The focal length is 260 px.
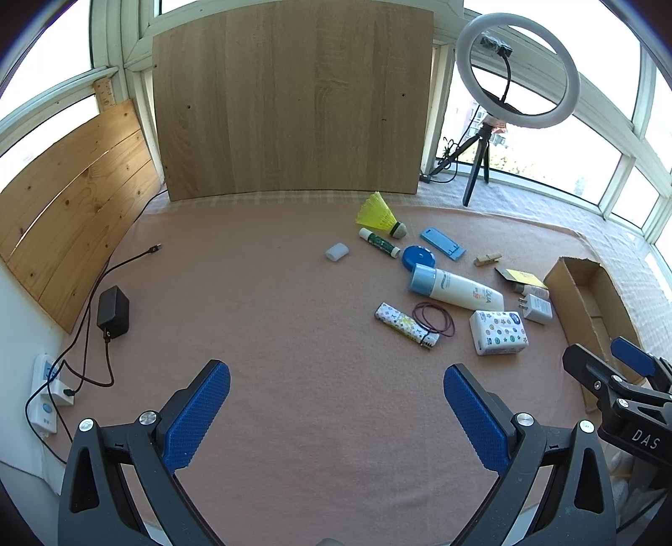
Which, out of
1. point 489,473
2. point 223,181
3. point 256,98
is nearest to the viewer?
point 489,473

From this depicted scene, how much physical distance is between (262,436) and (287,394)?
5.3cm

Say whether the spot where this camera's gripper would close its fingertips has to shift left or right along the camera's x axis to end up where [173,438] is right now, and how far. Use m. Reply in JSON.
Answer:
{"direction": "left", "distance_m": 0.051}

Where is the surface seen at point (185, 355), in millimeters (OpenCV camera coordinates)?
(-186, 84, 268)

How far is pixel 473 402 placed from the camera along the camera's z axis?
0.079 m

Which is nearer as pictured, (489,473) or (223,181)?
(489,473)

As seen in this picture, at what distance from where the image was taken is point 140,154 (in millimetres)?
422

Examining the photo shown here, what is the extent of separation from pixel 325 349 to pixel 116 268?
1.371 ft

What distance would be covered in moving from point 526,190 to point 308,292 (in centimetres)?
73.6

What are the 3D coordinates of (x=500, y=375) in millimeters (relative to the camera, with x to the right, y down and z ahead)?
(201, 111, 261)

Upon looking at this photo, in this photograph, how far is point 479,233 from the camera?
16.95 inches

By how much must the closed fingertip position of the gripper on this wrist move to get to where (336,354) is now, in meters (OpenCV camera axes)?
(-0.001, 0.042, 0.151)

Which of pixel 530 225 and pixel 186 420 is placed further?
pixel 530 225

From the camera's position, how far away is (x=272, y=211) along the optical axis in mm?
447

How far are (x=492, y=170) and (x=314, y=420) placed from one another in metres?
0.770

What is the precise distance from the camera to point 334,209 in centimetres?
45.2

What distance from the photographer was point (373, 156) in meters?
0.452

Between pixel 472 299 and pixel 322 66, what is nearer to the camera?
pixel 472 299

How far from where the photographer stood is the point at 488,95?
348 mm

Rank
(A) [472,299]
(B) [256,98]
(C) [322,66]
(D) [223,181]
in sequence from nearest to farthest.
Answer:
(A) [472,299] → (C) [322,66] → (B) [256,98] → (D) [223,181]

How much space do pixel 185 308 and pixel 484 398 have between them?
0.351 meters

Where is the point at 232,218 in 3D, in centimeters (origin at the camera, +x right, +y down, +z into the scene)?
(-19.2, -12.3, 43.4)

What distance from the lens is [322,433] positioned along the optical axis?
0.741 ft

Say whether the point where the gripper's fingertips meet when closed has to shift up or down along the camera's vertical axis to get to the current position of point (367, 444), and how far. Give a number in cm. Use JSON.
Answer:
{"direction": "down", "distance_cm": 12.1}

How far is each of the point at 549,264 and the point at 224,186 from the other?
690 mm

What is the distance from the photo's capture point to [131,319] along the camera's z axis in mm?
291

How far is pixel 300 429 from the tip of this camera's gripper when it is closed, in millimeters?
150
